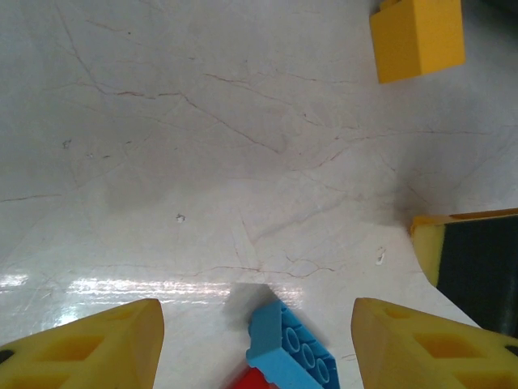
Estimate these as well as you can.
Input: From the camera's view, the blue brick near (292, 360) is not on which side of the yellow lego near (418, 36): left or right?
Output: right
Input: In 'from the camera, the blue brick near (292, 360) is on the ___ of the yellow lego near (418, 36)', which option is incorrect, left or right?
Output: right
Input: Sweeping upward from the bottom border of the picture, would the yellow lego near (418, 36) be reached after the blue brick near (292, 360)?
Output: yes
